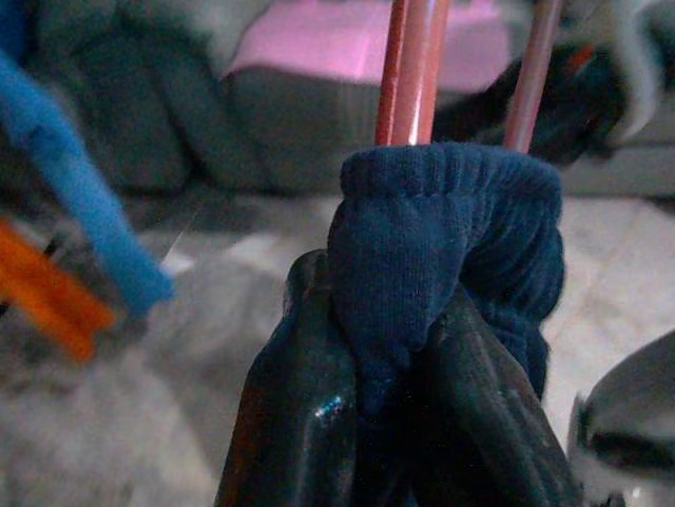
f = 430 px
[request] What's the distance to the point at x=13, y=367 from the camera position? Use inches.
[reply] 37.8 inches
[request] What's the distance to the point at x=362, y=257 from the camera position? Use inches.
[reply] 2.4 inches
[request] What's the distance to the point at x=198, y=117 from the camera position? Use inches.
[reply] 40.4 inches
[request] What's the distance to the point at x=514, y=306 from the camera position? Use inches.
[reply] 3.9 inches
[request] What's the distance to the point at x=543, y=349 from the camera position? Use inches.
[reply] 4.2 inches
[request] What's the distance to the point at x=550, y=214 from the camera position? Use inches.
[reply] 3.4 inches
